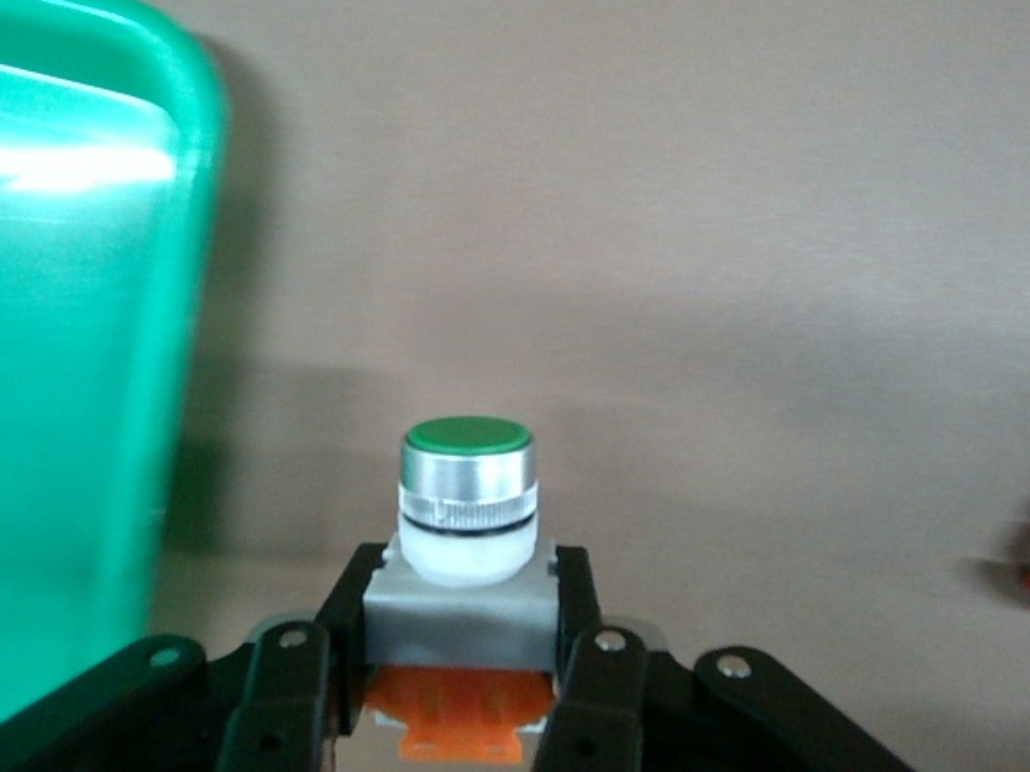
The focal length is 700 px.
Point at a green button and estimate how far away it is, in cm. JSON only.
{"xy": [458, 436], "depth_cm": 13.6}
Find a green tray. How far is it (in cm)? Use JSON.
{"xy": [81, 106], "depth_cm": 19.0}
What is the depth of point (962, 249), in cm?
21.8
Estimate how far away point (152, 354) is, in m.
0.177
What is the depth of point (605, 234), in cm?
20.9
